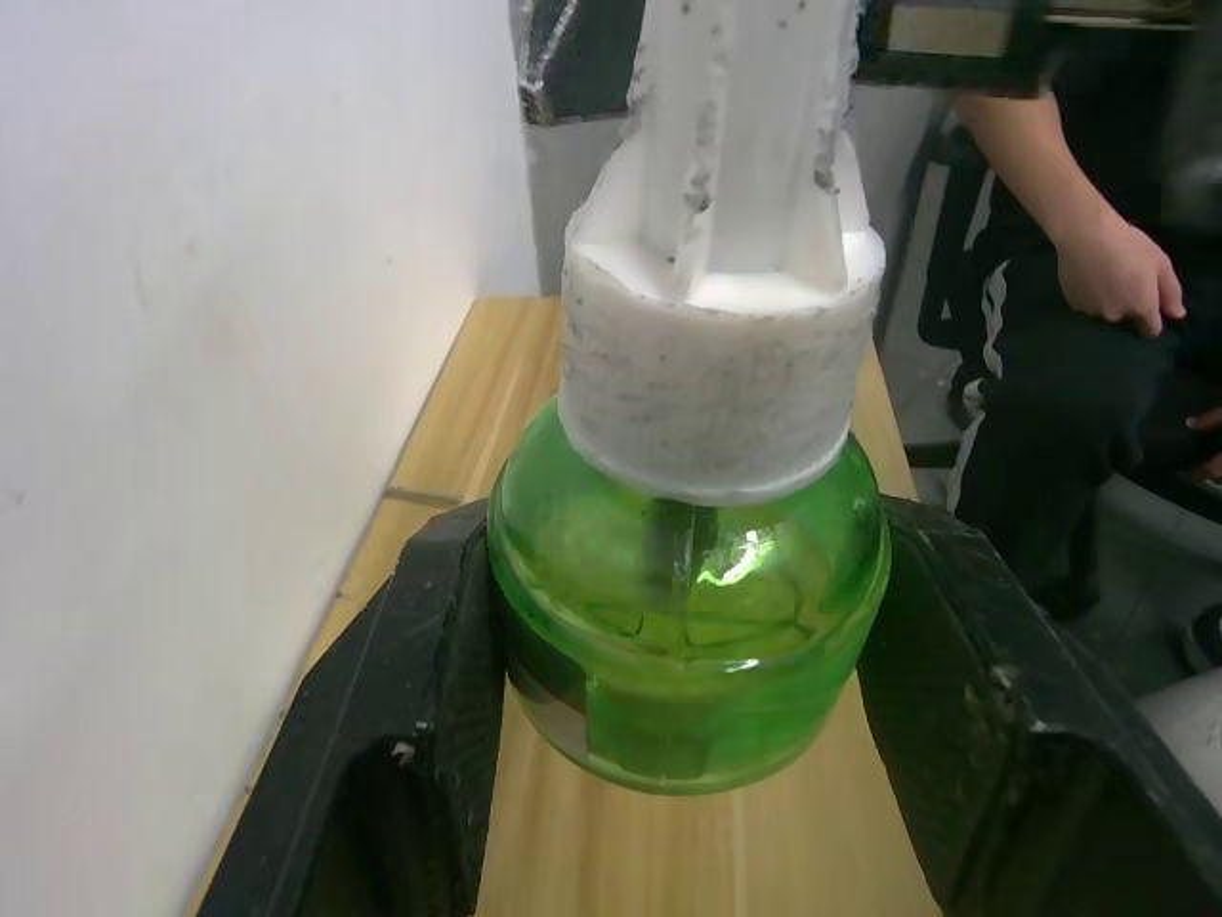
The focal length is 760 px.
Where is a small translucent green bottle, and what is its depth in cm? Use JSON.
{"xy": [684, 639], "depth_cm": 6.6}
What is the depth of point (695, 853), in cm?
26.6
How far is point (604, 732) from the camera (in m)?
0.074
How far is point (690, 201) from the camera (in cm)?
5.5
